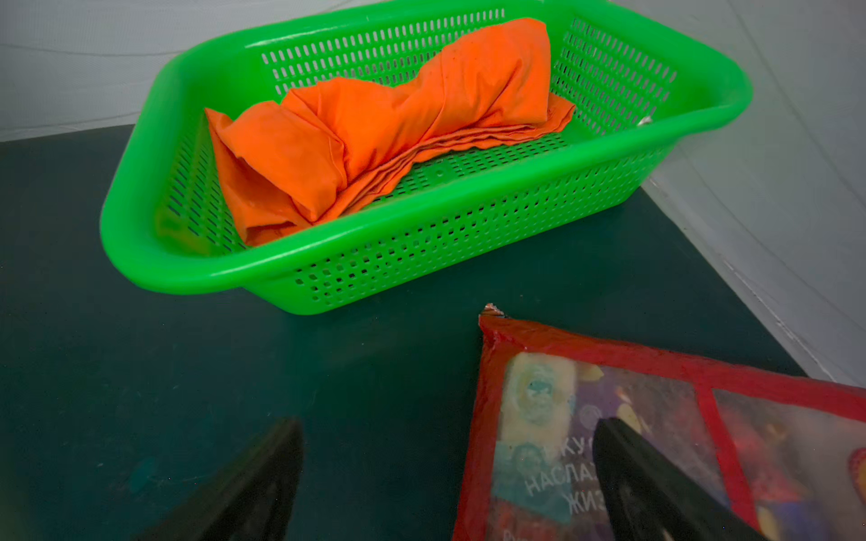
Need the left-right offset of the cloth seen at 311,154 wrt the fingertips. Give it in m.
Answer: I'd say 0.096 meters to the left.
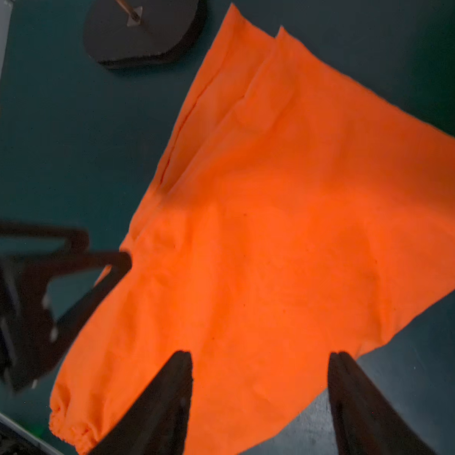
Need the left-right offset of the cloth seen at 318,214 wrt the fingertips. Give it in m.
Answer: I'd say 0.072 meters to the right.
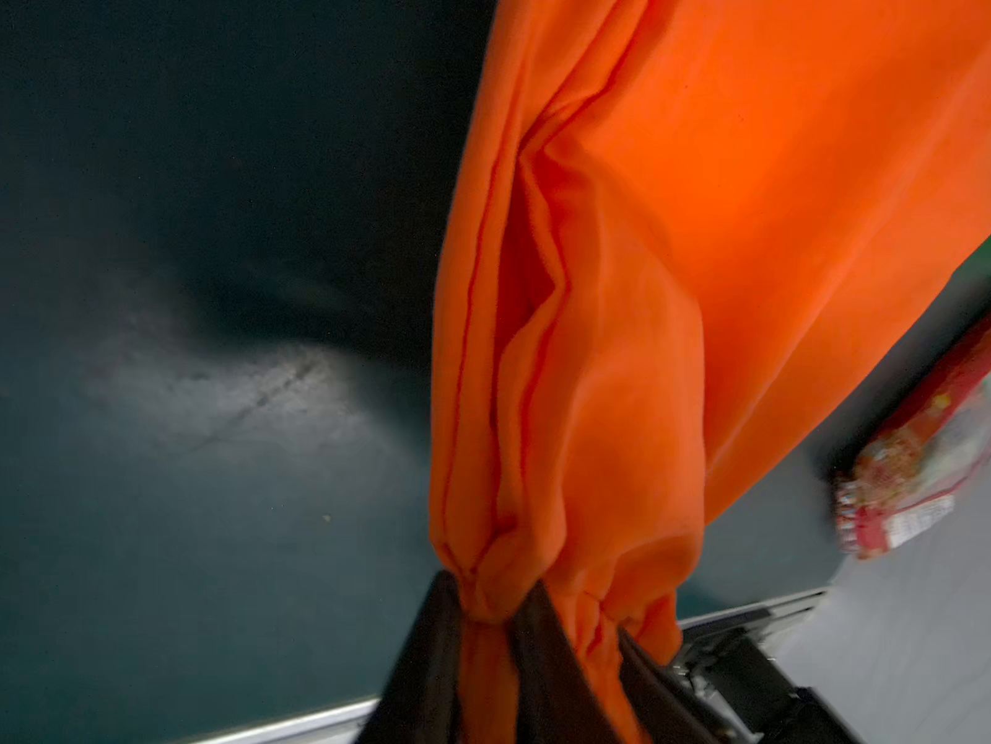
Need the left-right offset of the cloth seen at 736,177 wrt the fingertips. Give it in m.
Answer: I'd say 0.092 meters to the right.
